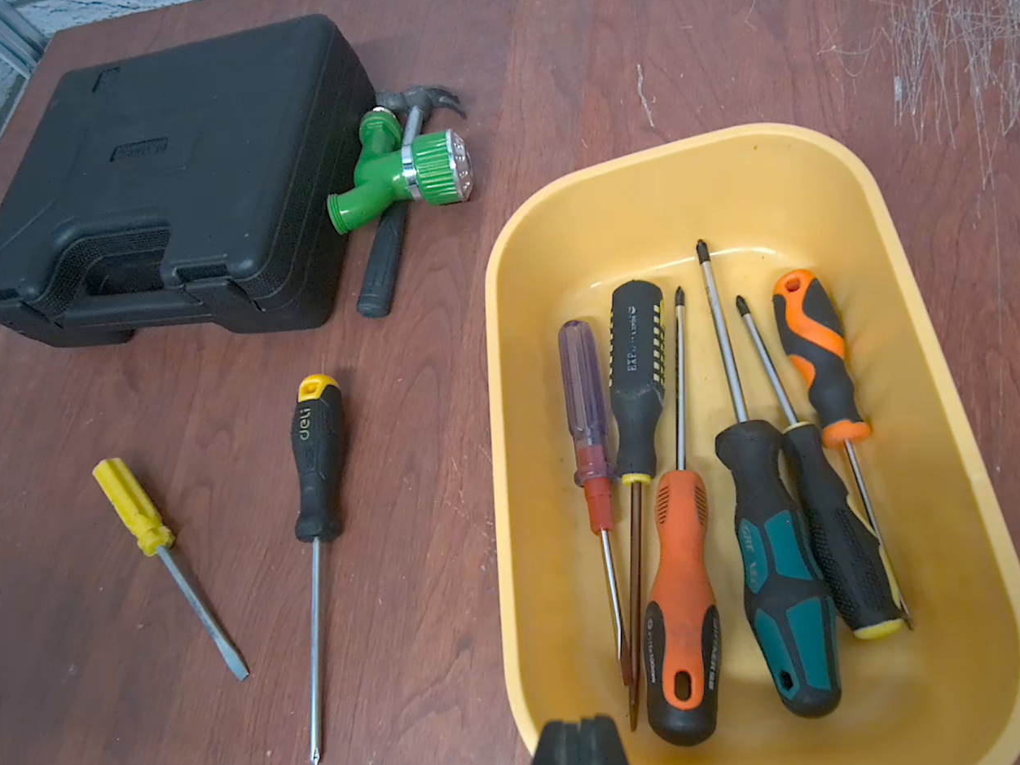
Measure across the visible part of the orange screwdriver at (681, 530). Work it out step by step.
Actual size ~ 19.7 cm
Endpoints: (681, 287), (681, 745)
Size in the image = 745 - 287 = 458 px
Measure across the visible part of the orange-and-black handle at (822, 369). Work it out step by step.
Actual size ~ 8.0 cm
Endpoints: (793, 271), (845, 444)
Size in the image = sqrt((845 - 793)**2 + (444 - 271)**2) = 181 px
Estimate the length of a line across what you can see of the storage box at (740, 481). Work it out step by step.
Actual size ~ 16.5 cm
Endpoints: (495, 507), (980, 457)
Size in the image = sqrt((980 - 495)**2 + (507 - 457)**2) = 488 px
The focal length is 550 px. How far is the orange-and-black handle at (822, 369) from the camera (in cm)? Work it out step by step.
Distance from the camera = focal length * actual size / size in the image = 550 * 8.0 / 181 = 24.3 cm
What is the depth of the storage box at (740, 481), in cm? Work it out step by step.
Distance from the camera = focal length * actual size / size in the image = 550 * 16.5 / 488 = 18.6 cm
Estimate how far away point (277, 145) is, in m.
0.32
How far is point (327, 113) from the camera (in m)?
0.34
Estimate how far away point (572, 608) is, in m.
0.24
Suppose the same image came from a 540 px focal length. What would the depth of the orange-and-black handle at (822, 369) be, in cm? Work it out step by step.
Distance from the camera = focal length * actual size / size in the image = 540 * 8.0 / 181 = 23.9 cm
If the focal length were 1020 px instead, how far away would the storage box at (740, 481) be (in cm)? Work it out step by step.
Distance from the camera = focal length * actual size / size in the image = 1020 * 16.5 / 488 = 34.5 cm
